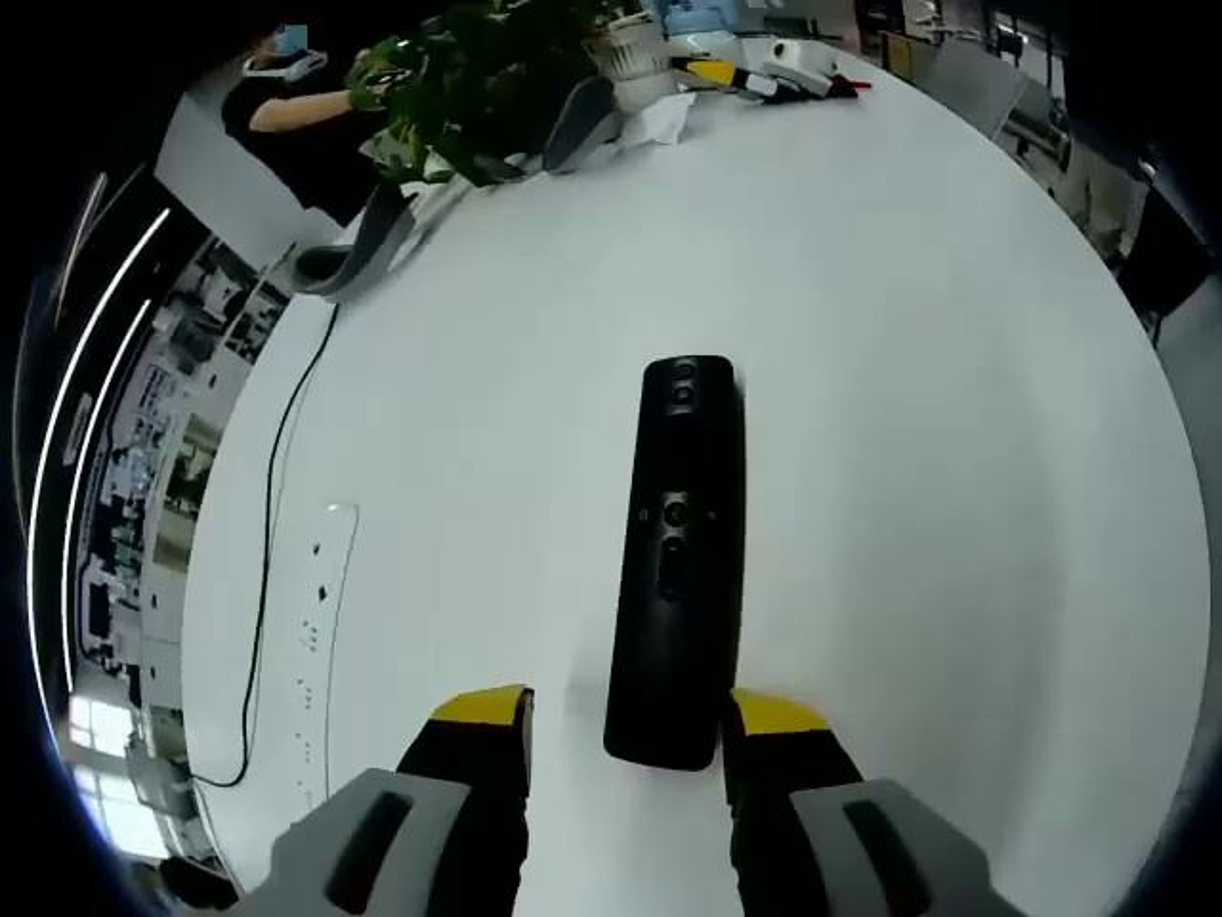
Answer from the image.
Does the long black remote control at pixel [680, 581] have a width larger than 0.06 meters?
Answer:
No
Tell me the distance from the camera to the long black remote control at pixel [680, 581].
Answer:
0.124 meters
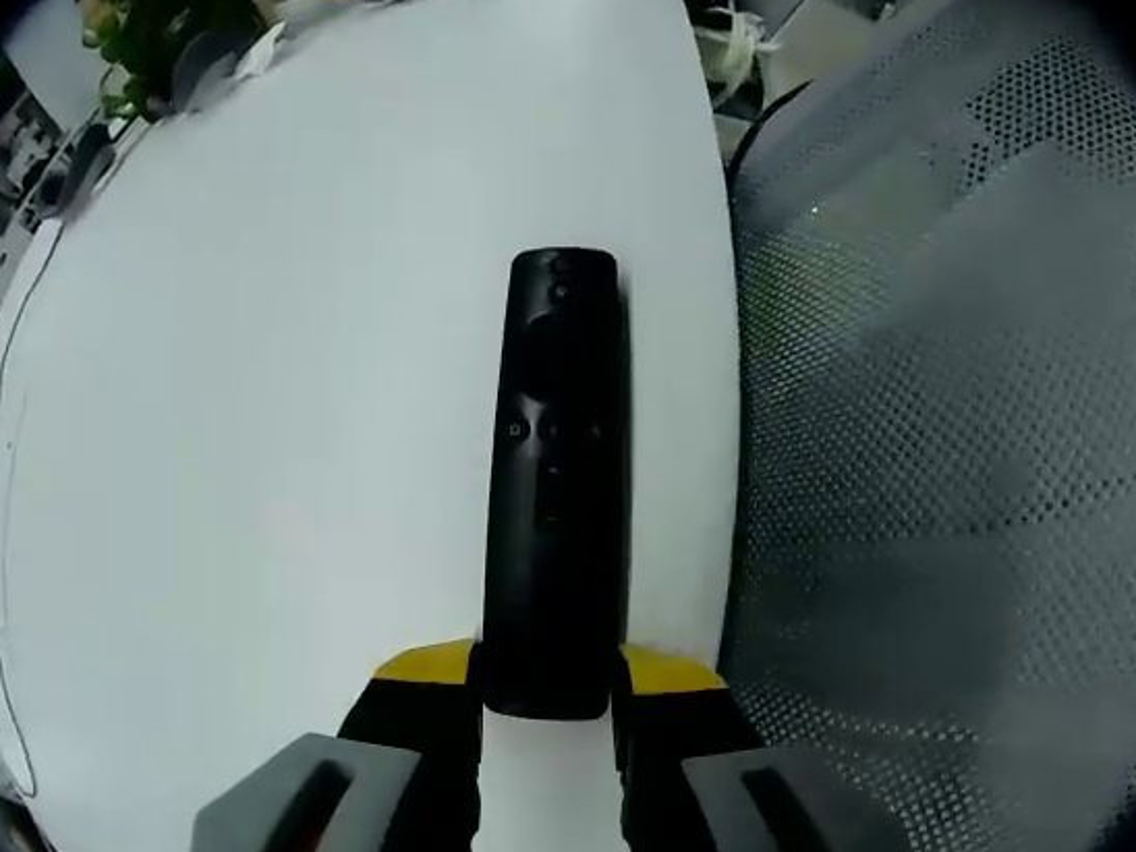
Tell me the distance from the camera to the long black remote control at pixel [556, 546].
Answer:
0.106 meters
